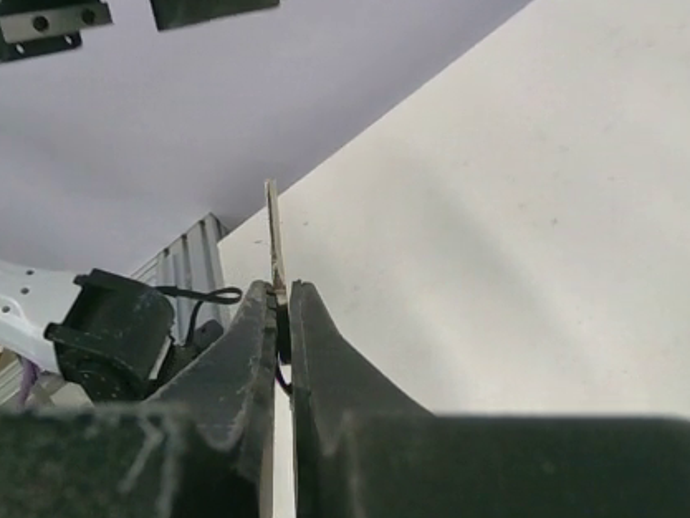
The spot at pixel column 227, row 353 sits 9.9 centimetres from the camera.
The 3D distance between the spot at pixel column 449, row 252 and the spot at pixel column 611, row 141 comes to 14.0 centimetres.
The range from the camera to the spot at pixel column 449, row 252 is 49.8 centimetres.
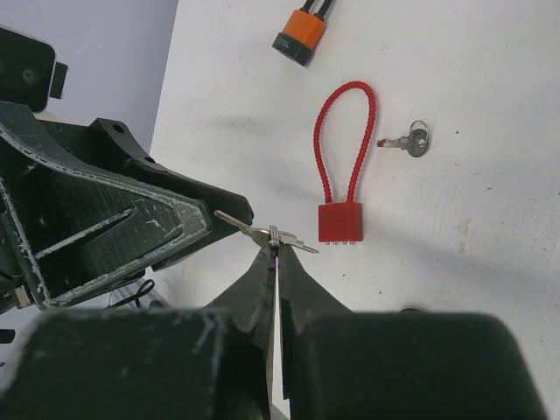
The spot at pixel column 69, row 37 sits 57.1 centimetres from the camera.
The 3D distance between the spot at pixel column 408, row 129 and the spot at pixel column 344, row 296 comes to 13.7 centimetres.
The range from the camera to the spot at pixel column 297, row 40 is 31.8 centimetres.
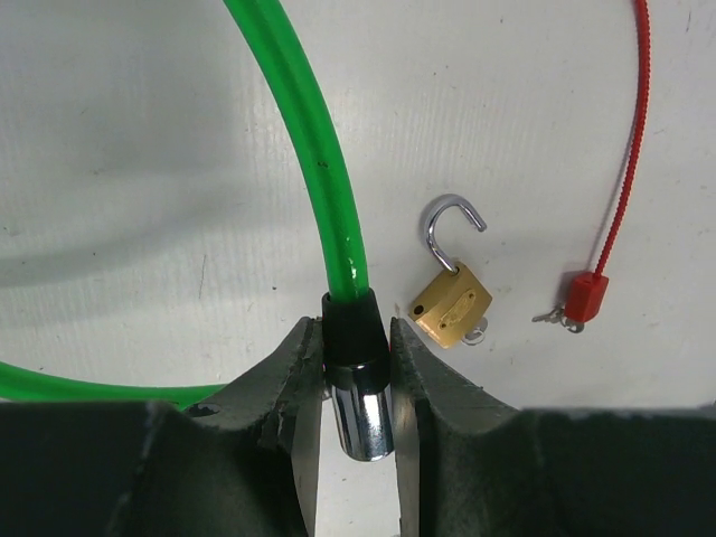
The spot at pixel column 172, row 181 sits 19.6 centimetres from the camera.
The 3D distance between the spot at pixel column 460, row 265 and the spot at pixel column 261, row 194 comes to 13.1 centimetres.
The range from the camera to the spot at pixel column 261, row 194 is 21.4 centimetres.
